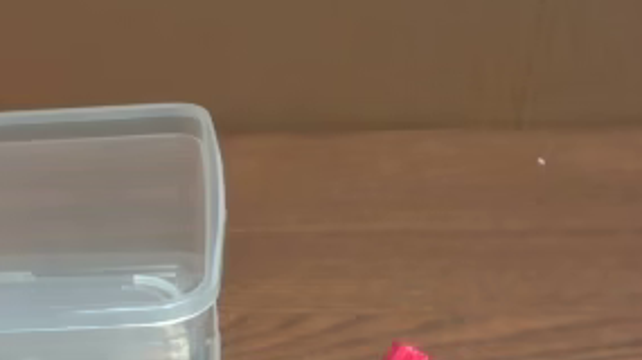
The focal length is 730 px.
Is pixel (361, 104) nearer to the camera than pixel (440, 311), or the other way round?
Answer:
pixel (440, 311)
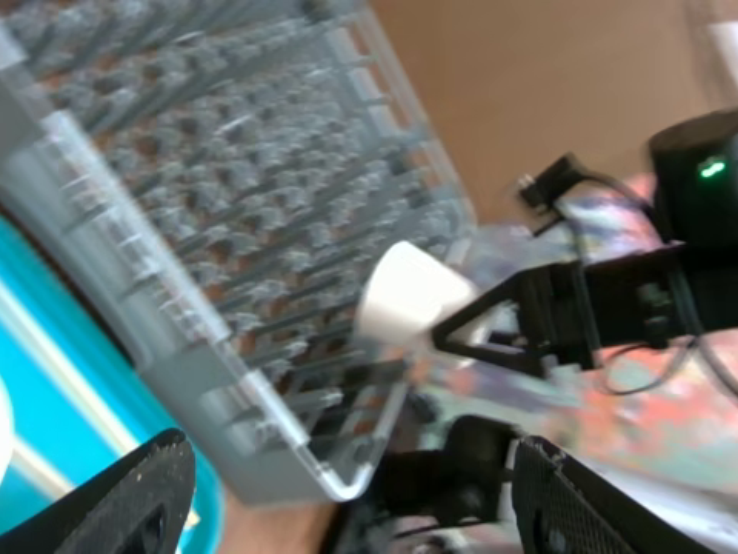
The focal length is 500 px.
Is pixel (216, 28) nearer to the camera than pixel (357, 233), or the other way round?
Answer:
pixel (216, 28)
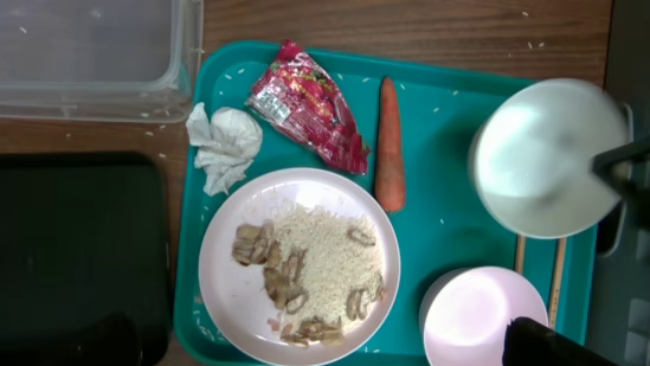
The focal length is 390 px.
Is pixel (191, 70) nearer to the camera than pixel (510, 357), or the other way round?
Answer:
pixel (510, 357)
